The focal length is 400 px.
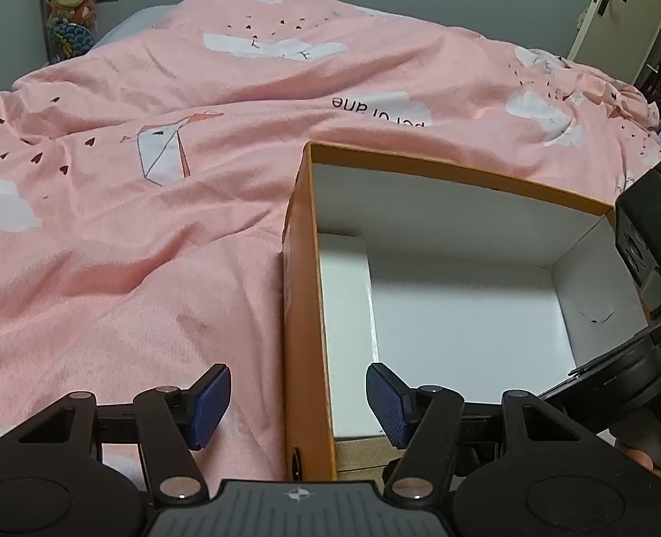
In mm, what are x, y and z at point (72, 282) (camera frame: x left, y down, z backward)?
(161, 8, -211)

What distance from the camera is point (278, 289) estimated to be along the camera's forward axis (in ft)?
0.98

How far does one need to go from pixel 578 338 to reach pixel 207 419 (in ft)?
1.22

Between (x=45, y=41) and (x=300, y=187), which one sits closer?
(x=300, y=187)

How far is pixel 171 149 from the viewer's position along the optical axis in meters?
0.34

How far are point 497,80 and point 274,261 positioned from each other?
0.53 m

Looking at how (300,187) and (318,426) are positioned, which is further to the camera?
(300,187)

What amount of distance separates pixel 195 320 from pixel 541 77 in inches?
38.15

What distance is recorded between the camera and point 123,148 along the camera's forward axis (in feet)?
1.10

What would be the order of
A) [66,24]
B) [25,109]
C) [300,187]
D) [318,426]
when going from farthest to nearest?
[66,24], [25,109], [300,187], [318,426]

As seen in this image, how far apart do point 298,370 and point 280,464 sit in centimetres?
7.1

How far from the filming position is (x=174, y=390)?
0.10 metres

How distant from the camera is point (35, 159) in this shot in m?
0.29

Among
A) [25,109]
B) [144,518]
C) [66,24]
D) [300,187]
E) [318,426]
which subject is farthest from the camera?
[66,24]

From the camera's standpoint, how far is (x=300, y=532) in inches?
1.88

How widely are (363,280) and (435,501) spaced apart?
0.804 ft

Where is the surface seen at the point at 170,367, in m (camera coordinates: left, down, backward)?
(0.082, 0.051, -0.188)

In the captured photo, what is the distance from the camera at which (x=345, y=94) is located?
1.592 feet

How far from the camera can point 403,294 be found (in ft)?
1.08

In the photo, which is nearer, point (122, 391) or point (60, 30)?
point (122, 391)

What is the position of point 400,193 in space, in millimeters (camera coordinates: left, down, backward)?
(-51, -55, -282)

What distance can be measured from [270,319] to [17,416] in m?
0.18

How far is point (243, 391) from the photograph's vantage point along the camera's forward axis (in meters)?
0.22
